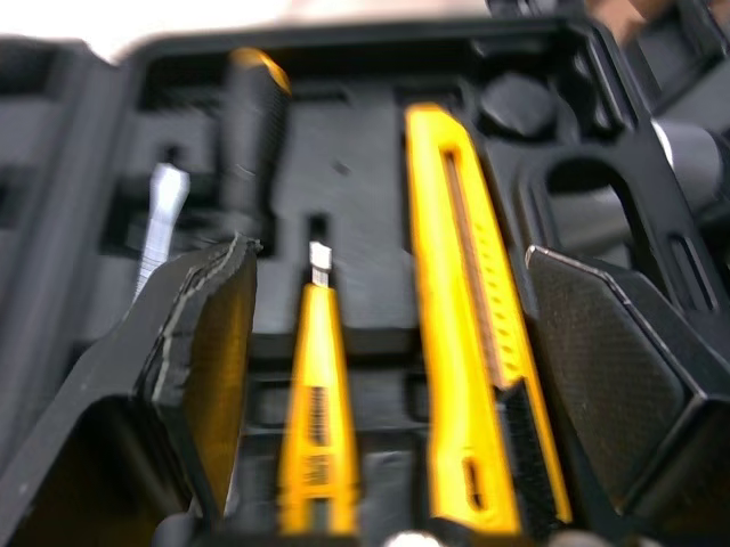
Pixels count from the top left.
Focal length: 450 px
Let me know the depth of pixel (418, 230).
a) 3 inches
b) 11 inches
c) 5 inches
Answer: c
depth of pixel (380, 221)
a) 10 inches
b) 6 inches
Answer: b
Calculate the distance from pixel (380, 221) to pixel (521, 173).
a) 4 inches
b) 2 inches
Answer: b
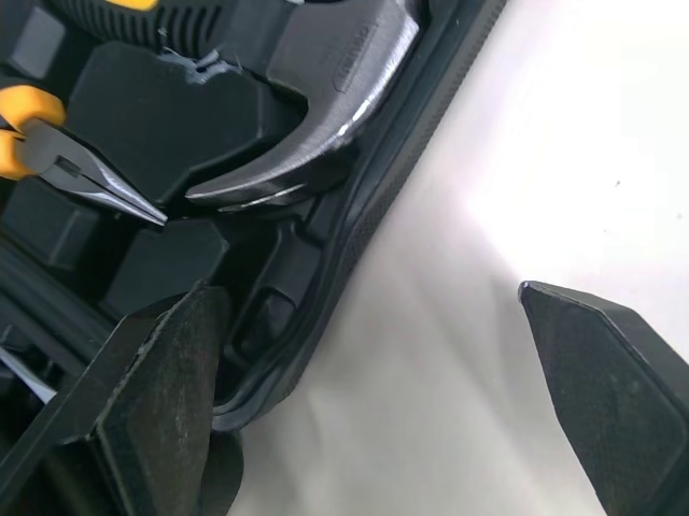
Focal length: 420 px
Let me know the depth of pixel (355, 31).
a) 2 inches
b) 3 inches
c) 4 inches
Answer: c
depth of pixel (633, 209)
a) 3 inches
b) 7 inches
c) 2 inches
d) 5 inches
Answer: d
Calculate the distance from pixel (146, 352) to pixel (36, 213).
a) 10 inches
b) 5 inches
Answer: b
